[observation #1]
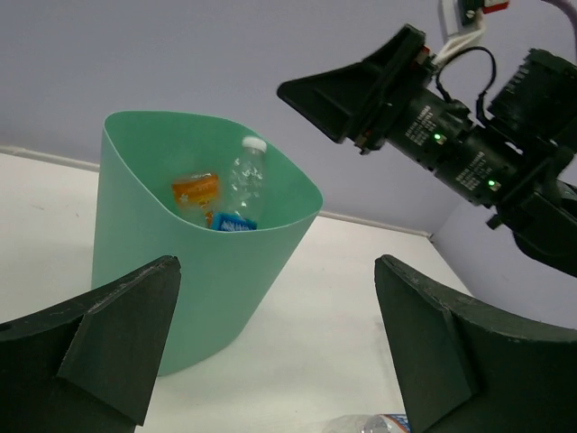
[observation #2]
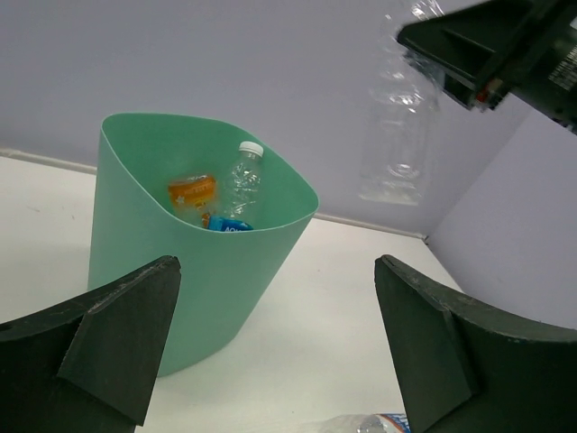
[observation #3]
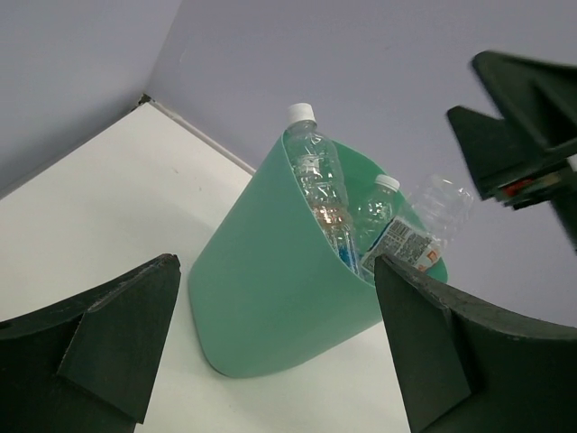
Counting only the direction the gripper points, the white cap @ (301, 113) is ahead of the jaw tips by 22.6 cm.
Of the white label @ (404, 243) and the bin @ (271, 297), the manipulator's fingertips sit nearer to the bin.
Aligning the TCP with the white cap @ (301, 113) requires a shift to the right.
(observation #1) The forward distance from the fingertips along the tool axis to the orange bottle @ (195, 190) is 22.9 cm.
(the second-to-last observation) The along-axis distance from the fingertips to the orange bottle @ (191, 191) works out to 23.1 cm.
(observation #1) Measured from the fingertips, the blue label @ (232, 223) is 29.0 cm away.
